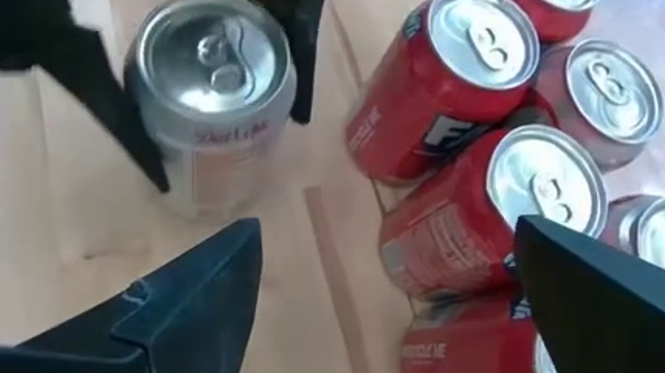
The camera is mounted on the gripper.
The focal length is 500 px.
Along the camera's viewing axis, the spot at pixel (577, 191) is 7.9 in out.
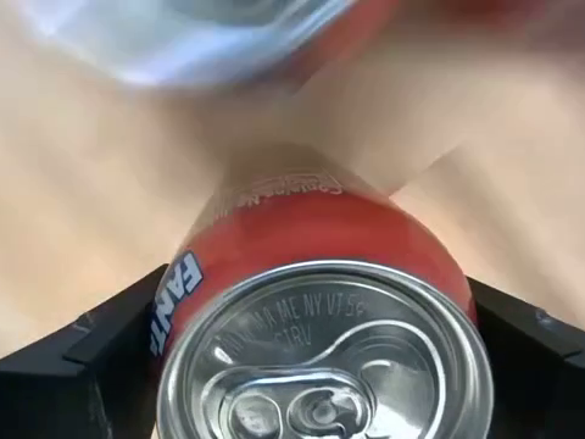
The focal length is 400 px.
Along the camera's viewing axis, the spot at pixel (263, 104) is 6.9 in out.
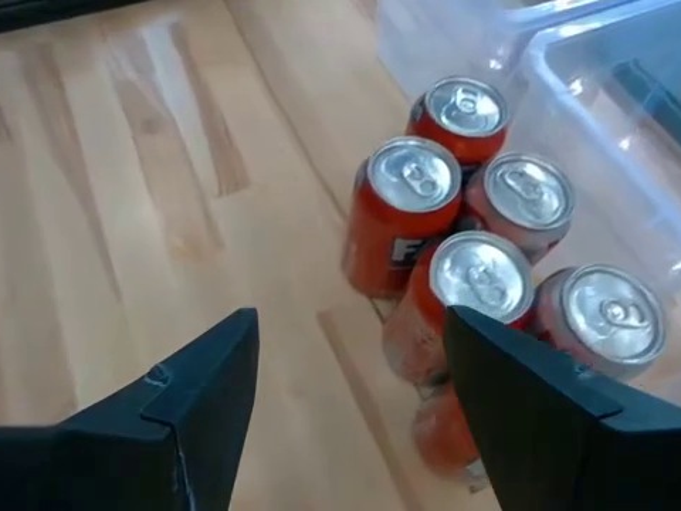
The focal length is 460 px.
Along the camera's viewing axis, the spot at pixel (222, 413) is 3.0 in out.
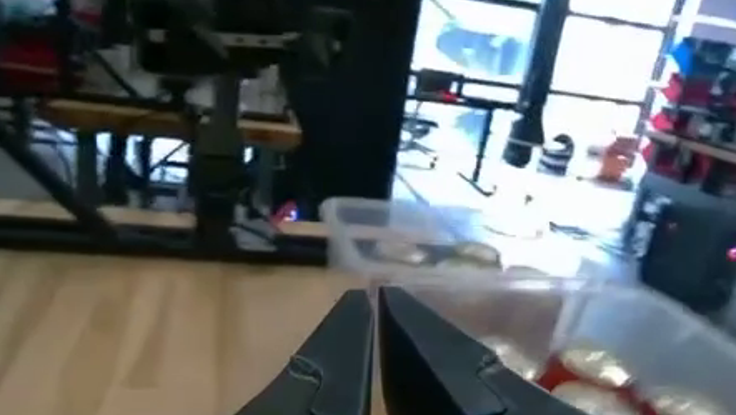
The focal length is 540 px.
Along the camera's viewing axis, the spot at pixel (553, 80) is 162.9 in out.
